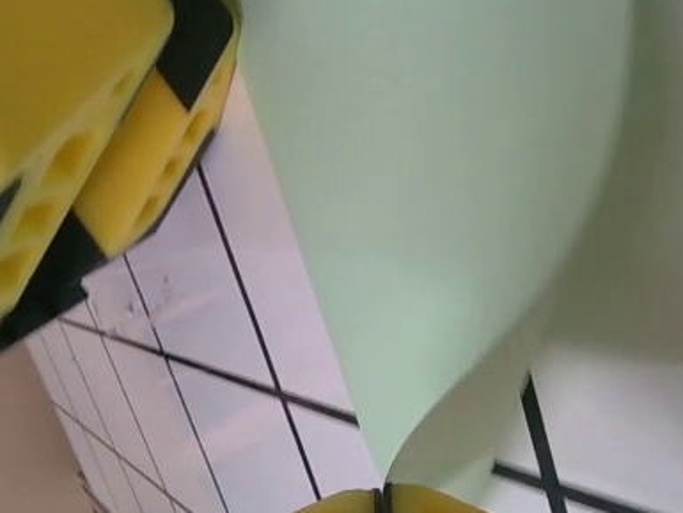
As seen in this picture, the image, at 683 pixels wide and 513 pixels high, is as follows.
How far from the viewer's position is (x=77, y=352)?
1.471 feet

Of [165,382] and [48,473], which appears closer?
[165,382]

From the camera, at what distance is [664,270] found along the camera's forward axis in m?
0.087

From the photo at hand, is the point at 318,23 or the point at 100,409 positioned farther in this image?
the point at 100,409

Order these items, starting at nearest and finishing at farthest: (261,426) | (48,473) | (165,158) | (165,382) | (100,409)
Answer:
(165,158) < (261,426) < (165,382) < (100,409) < (48,473)

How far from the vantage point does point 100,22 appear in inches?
4.10

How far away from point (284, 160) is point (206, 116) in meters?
0.022

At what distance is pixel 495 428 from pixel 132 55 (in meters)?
0.089

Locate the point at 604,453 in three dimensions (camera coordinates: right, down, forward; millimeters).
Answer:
(41, 31, 108)

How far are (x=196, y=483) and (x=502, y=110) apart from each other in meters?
0.280

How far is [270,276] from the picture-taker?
0.590ft

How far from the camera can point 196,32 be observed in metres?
0.143

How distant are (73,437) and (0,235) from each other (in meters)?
0.581

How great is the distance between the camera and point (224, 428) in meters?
0.262

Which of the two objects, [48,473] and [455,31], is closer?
[455,31]

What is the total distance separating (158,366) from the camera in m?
0.302

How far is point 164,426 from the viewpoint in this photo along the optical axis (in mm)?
336

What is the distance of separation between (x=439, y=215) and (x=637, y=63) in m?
0.045

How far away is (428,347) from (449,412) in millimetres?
14

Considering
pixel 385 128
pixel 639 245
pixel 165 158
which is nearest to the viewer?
pixel 639 245

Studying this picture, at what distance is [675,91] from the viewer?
0.078m

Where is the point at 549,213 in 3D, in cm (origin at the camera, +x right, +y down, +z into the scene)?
(3.0, -0.6, 9.9)

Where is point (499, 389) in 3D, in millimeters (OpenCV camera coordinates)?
(28, 24, 123)
